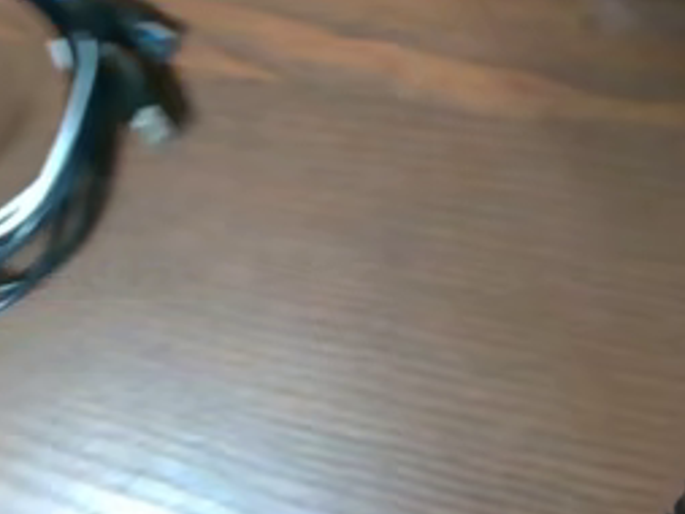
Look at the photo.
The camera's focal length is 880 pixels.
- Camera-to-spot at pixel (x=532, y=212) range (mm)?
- Roughly 313 millimeters.
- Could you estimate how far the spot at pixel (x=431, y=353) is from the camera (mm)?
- Roughly 313 millimeters.
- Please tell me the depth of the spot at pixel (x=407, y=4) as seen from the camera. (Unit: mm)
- Roughly 320 millimeters.
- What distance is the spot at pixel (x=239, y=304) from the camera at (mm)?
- Roughly 319 millimeters.
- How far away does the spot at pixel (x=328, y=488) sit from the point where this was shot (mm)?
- Roughly 314 millimeters.
